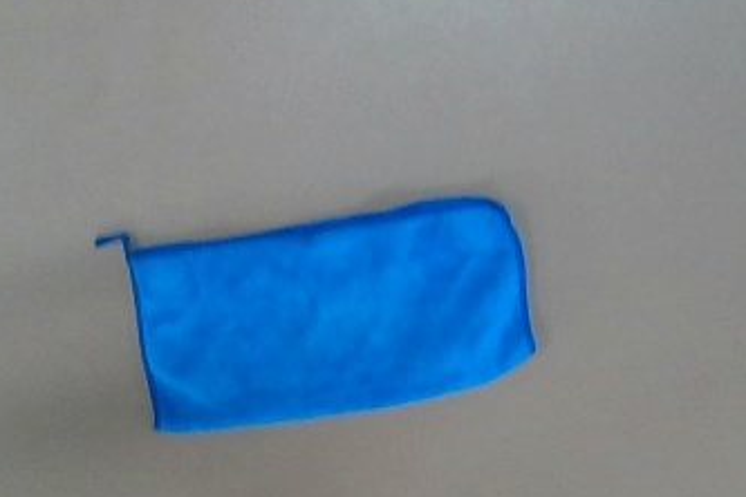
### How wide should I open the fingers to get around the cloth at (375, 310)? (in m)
Roughly 0.150 m.

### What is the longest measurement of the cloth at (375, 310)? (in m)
Roughly 0.294 m.

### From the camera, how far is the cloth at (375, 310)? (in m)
Roughly 0.653 m.

